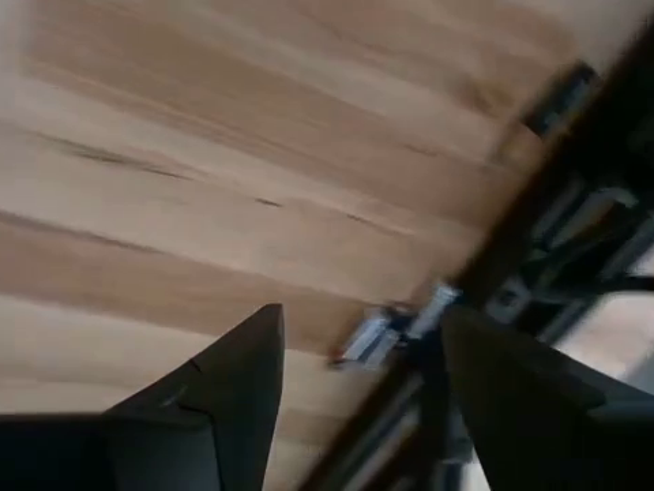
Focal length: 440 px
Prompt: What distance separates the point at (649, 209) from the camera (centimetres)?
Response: 17.9 cm, roughly.

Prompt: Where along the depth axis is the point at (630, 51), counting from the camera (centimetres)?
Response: Around 17.6 cm.

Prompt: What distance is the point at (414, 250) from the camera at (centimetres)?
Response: I'd estimate 22.1 cm.

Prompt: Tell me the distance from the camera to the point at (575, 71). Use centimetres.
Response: The depth is 17.8 cm.

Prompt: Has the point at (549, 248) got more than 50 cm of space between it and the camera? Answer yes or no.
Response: no

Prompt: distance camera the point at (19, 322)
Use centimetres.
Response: The point at (19, 322) sits about 20.3 cm away.

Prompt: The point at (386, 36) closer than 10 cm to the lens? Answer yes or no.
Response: no

